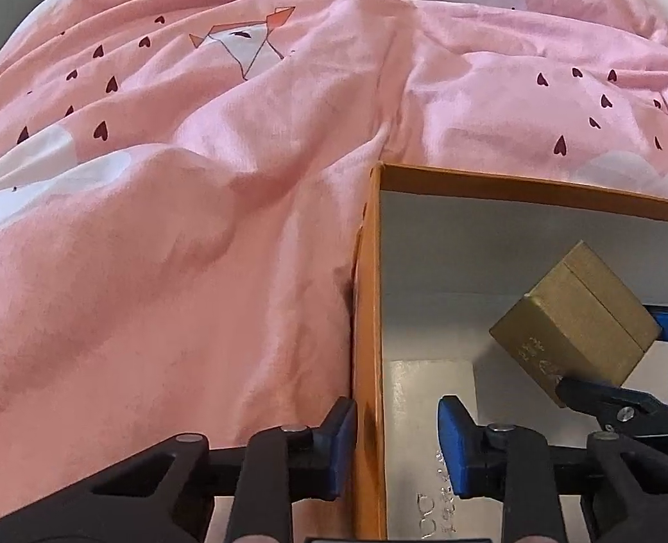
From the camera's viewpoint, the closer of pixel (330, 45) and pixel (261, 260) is pixel (261, 260).
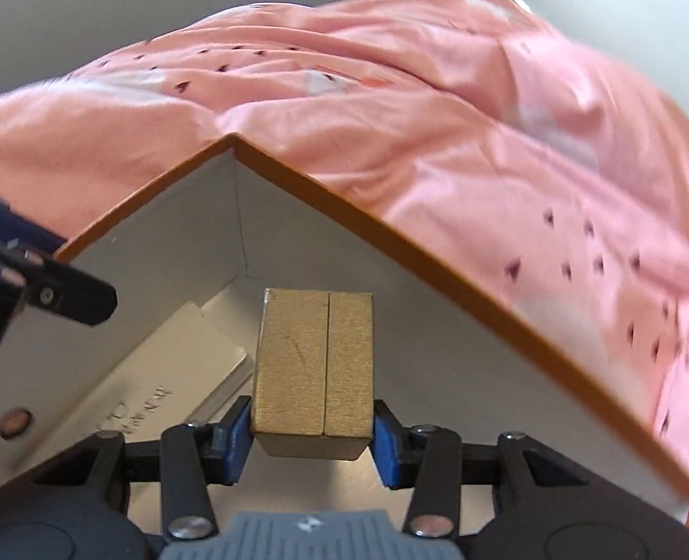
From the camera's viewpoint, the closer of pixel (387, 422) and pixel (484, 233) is pixel (387, 422).
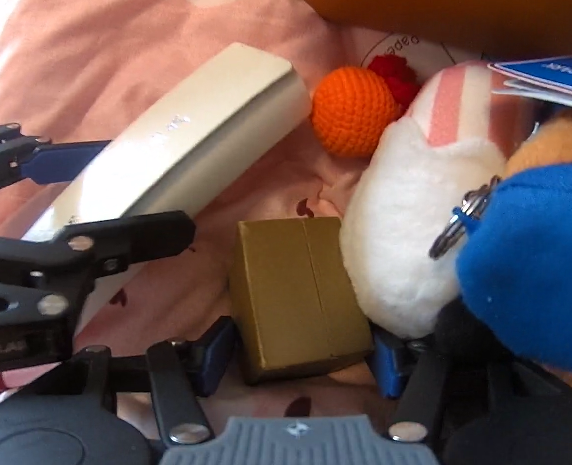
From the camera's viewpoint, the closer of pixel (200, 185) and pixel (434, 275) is pixel (434, 275).
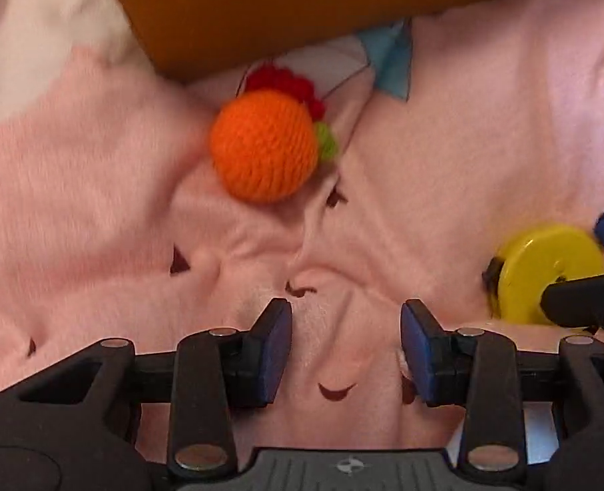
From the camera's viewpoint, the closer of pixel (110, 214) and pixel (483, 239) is pixel (110, 214).
